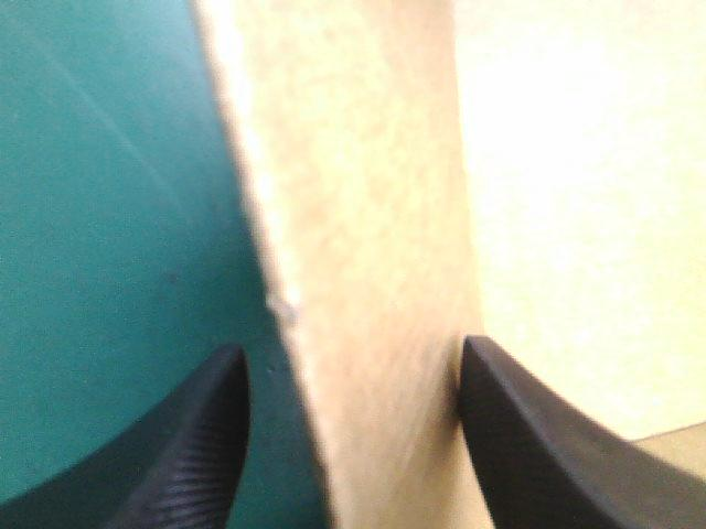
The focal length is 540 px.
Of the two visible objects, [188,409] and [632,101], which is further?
[632,101]

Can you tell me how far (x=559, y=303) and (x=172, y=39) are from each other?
14.6cm

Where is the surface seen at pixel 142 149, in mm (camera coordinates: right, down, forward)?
(-63, -27, 167)

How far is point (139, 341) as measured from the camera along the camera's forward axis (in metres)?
0.18

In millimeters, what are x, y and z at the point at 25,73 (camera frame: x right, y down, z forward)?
(-94, -48, 160)

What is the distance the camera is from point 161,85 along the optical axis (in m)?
0.17

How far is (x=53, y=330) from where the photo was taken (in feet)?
0.57

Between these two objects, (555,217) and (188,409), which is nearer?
(188,409)

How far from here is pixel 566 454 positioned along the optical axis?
0.07 metres

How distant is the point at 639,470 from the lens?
0.07 meters

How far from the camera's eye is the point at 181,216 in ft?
0.57

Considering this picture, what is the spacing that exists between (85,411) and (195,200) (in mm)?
79

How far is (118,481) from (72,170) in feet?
0.40

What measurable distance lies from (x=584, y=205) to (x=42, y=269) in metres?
0.17

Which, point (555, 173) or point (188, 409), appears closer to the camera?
point (188, 409)

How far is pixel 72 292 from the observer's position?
0.566ft

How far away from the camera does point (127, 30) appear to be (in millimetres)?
161

